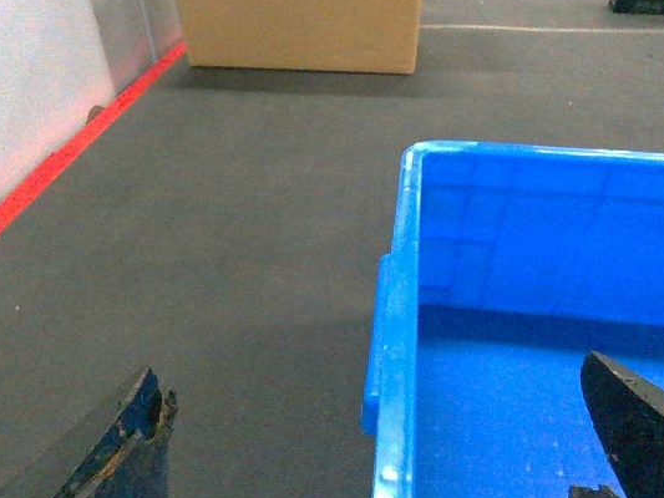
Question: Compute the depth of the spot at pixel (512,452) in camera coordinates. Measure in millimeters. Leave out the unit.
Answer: 358

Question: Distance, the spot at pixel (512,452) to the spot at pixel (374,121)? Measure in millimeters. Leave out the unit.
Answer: 584

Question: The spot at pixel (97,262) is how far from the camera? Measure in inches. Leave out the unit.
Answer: 21.2

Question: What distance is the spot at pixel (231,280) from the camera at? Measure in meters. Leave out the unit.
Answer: 0.510

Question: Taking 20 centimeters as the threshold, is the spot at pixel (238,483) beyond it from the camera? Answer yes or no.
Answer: Yes

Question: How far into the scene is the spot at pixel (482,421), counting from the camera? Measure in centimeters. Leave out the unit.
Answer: 37.5

